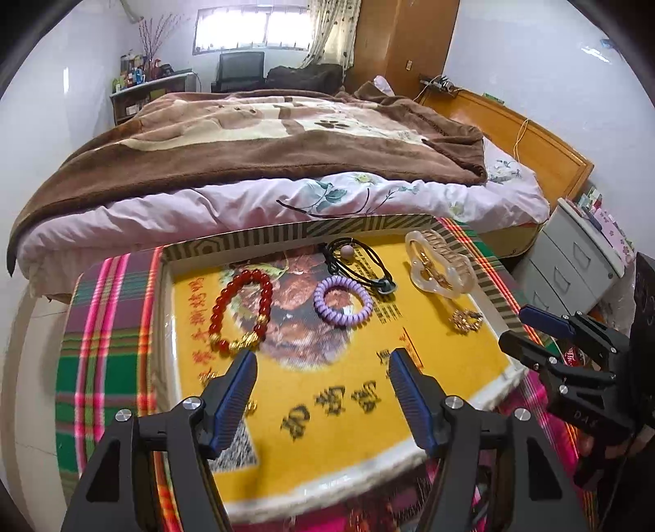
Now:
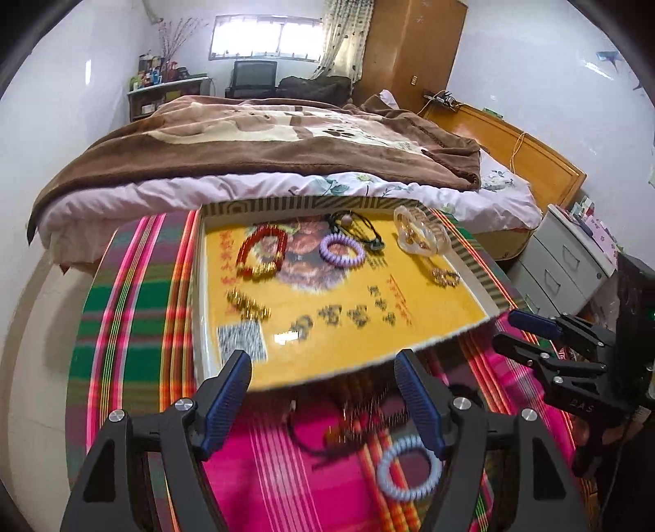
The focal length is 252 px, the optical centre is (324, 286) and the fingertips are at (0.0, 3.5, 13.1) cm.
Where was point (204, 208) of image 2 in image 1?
[167, 251]
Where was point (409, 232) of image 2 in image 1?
[425, 262]
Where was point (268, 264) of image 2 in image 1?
[248, 335]
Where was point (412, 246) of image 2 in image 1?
[429, 282]
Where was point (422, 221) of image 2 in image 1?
[442, 253]
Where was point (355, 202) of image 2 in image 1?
[357, 225]
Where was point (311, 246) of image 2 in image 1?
[303, 294]
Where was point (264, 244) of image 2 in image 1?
[244, 297]
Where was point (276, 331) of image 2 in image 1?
[265, 428]
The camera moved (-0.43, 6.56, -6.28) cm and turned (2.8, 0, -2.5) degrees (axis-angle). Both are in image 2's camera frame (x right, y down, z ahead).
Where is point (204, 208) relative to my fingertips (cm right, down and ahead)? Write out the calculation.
In image 1: (167, 251)
Lens distortion: too large to triangulate
Depth by eye ≈ 27.0 cm
Right of the camera ≈ -14.5 cm
Down from the camera ≈ -9.4 cm
Offset = (right, down, depth) − fingertips = (-14.5, -9.4, 27.0) − (0.0, 3.5, 13.1) = (-14.5, -12.9, 13.9) cm
If I closed now, would that point be between the fingertips? no
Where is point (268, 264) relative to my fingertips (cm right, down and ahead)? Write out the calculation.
In image 1: (248, 335)
Lens distortion: small
With the camera's turn undone = (248, 335) rotated by (-2.8, 0, 2.5) degrees = (245, 344)
Parallax in y = 344 − 264 = 80 px
Pixels from centre = 344 − 286 = 58 px
Depth = (focal length × move down − pixels from centre × move ahead) / parallax = (252 × 6.56 − 58 × (-6.28)) / 80 = (1653.12 − (-364.24)) / 80 = 2017.36 / 80 = 25.2 cm
Right of the camera ≈ -5.7 cm
Down from the camera ≈ -2.3 cm
Offset = (right, down, depth) − fingertips = (-5.7, -2.3, 25.2) − (0.0, 3.5, 13.1) = (-5.7, -5.8, 12.1) cm
If I closed now, would that point be between the fingertips? no
